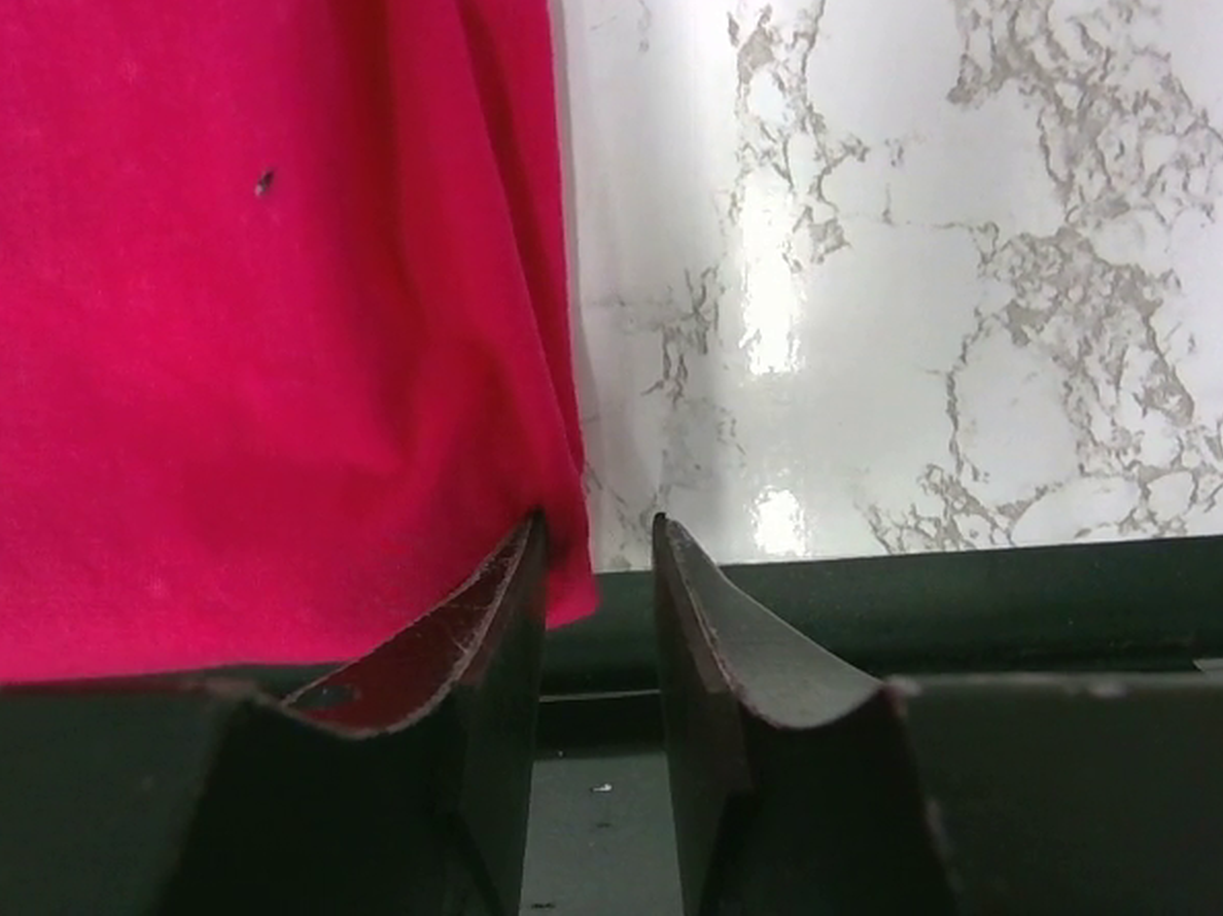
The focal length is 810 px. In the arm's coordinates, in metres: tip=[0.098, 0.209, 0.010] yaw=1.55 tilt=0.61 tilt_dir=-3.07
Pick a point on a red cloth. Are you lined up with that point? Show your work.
Red cloth: pixel (262, 402)
Going straight down, the gripper lands at: (597, 531)
Error right in the image ≈ -0.060 m
Error up in the image ≈ 0.025 m
Image right, in the arm's axes = (cos(yaw), sin(yaw)) = (cos(1.55), sin(1.55)) = (0.021, 1.000)
Image up, in the arm's axes = (-sin(yaw), cos(yaw)) = (-1.000, 0.021)
Move = error right · image right + error up · image up = -0.060 · (0.021, 1.000) + 0.025 · (-1.000, 0.021) = (-0.026, -0.059) m
Target = tip + move = (0.098, 0.209) + (-0.026, -0.059) = (0.072, 0.150) m
Distance to move = √((-0.026)² + (-0.059)²) = 0.064 m
Lined up (within 0.02 m)? 0.064 ≥ 0.02, so no
